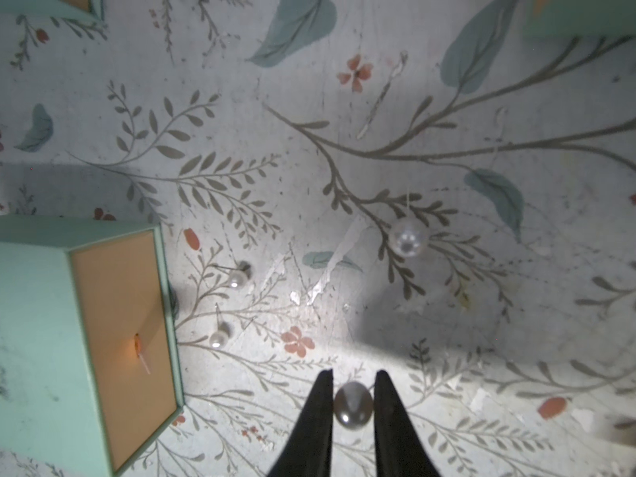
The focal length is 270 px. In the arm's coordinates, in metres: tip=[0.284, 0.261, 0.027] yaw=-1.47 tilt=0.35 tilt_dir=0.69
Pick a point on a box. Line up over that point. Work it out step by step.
Box: pixel (79, 404)
Where the gripper would land: (357, 386)
Error right in the image: about -0.102 m
Error up in the image: about -0.011 m
Image right, in the arm's axes = (cos(yaw), sin(yaw)) = (cos(-1.47), sin(-1.47)) = (0.101, -0.995)
Image up, in the arm's axes = (-sin(yaw), cos(yaw)) = (0.995, 0.101)
Move = error right * image right + error up * image up = -0.102 * (0.101, -0.995) + (-0.011) * (0.995, 0.101) = (-0.021, 0.100) m
Goal = tip + move = (0.284, 0.261) + (-0.021, 0.100) = (0.263, 0.361) m
Distance to move = sqrt((-0.021)^2 + 0.100^2) = 0.102 m
Already lined up (within 0.02 m)? 0.102 >= 0.02, so no
